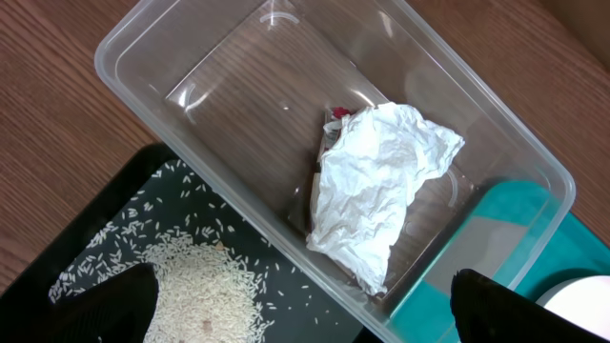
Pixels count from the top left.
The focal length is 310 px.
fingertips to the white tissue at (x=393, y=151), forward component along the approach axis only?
Approx. 18.5 centimeters.
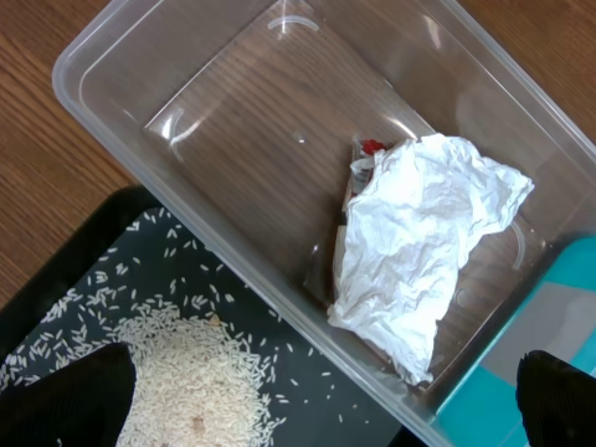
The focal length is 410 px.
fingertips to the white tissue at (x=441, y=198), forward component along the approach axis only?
Approx. 18.5 centimeters.
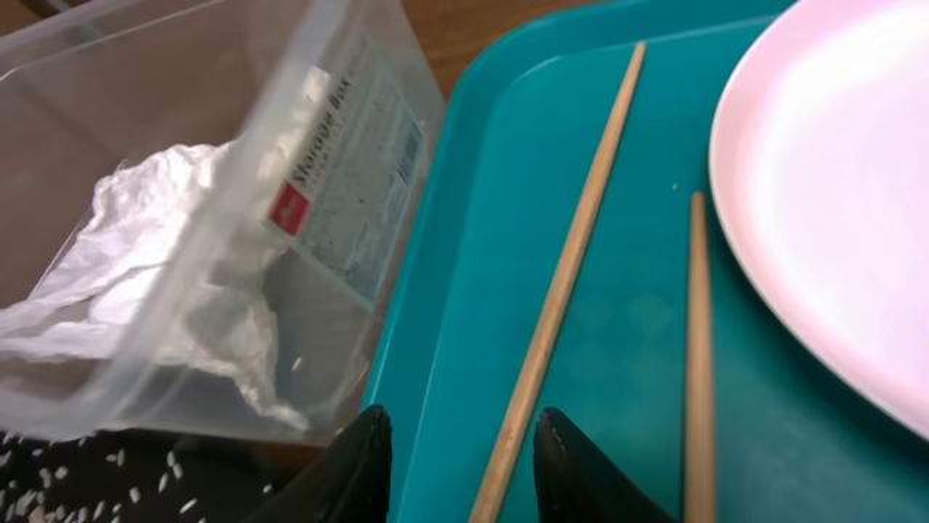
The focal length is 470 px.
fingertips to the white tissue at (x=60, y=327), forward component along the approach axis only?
Approx. 6.5 centimeters.
